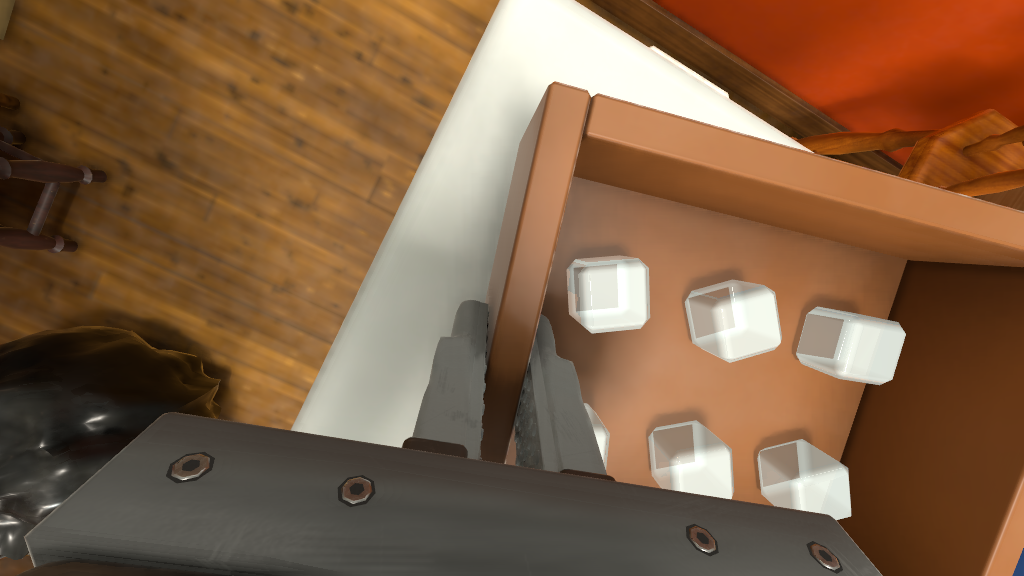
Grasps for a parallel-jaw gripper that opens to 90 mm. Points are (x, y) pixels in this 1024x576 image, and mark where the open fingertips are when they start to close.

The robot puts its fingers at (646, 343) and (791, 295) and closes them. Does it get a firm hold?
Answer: Yes

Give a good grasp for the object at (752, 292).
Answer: [[677, 264], [762, 359]]

